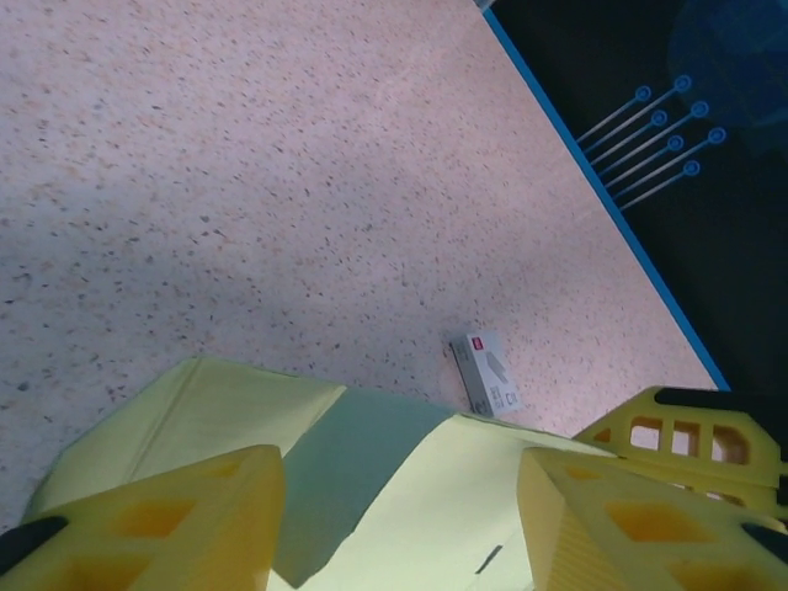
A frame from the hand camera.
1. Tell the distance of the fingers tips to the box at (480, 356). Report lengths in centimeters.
22.3
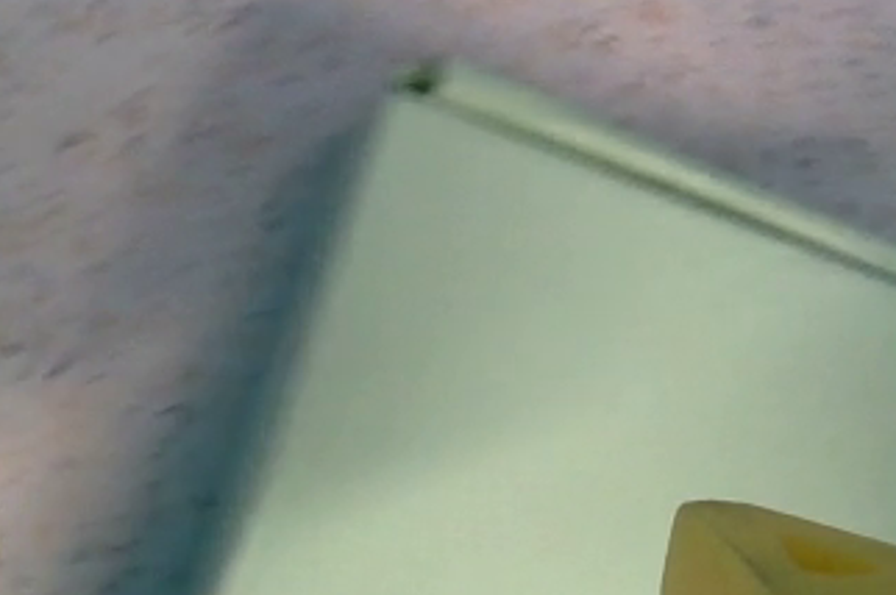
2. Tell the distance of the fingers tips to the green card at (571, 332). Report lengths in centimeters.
7.8
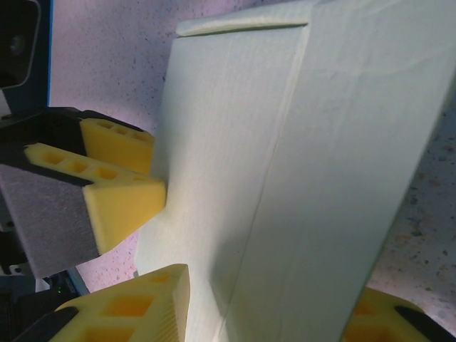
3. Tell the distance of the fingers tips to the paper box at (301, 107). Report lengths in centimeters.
5.9
